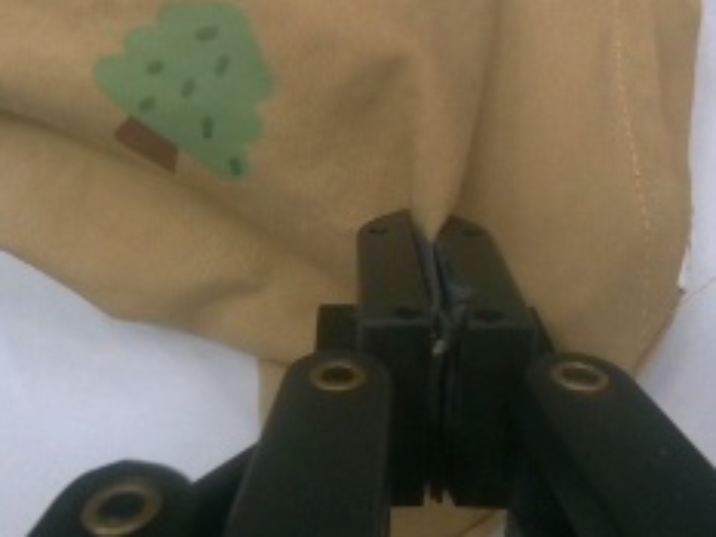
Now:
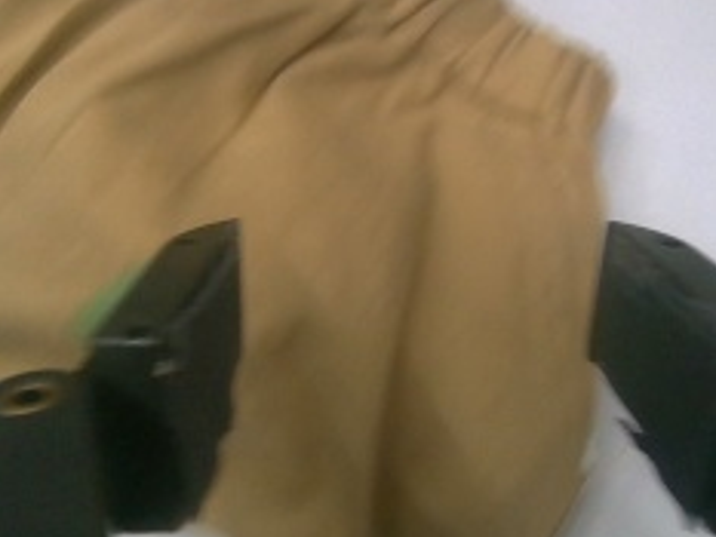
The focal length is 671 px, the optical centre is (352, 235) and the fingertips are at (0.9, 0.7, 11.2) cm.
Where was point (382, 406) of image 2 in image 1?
[457, 191]
